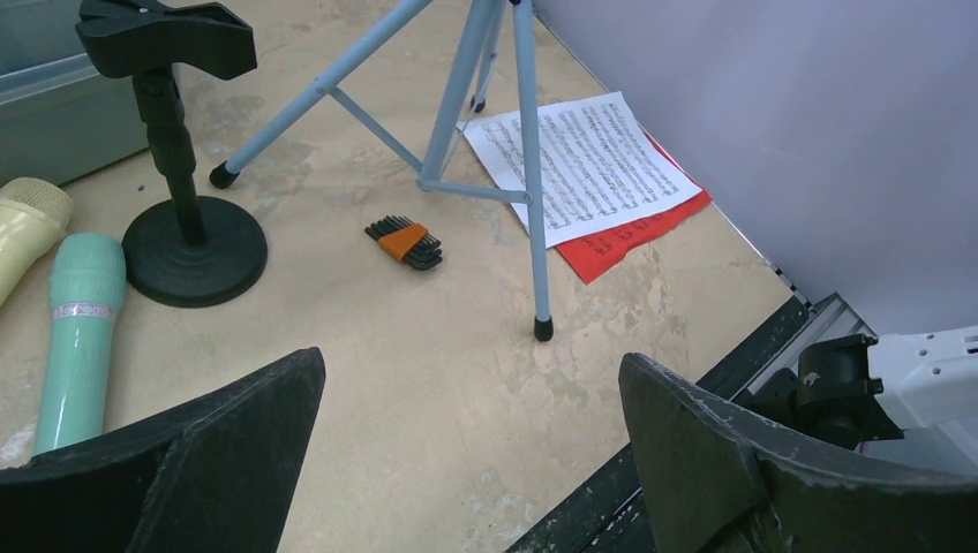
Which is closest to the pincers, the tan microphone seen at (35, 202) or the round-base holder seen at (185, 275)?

Closer one's the round-base holder.

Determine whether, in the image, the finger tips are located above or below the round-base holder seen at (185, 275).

In the image, the finger tips are below the round-base holder seen at (185, 275).

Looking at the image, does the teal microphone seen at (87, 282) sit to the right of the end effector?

no

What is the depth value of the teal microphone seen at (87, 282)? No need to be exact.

Estimated at 0.35 m.

